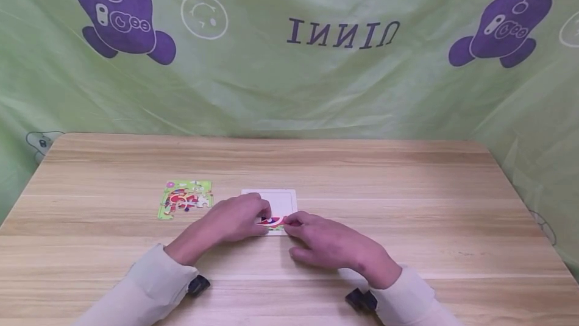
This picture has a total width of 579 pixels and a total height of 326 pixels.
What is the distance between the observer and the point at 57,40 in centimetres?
45.4

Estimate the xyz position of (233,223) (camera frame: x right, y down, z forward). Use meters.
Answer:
(-0.085, 0.101, 0.419)

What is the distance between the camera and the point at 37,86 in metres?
0.54

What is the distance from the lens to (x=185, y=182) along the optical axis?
1.852ft

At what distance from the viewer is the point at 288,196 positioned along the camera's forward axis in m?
0.57

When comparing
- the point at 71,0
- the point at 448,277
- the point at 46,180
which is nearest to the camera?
the point at 71,0

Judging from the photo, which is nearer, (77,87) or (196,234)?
(196,234)

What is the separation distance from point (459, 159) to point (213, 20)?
61.5cm

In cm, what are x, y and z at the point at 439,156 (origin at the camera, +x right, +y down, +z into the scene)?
(35.0, -1.6, 68.9)

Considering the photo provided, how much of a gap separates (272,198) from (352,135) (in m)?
0.27

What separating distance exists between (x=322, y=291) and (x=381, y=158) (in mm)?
358

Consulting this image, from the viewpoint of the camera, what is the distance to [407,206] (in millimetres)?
583

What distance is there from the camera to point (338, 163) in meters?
0.64

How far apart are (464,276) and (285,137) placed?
0.46 m

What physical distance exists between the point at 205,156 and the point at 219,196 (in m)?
0.12

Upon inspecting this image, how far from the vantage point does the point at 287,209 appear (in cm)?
54.9

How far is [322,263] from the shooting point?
1.314 feet

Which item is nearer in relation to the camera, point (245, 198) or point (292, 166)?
point (245, 198)

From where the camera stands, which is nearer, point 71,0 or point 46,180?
point 71,0

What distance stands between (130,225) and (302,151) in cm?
39.3

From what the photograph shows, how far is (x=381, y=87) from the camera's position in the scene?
588 millimetres

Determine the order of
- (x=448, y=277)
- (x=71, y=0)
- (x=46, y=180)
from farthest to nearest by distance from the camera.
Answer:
(x=46, y=180), (x=448, y=277), (x=71, y=0)

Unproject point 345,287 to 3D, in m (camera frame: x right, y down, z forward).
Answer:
(0.092, 0.228, 0.463)
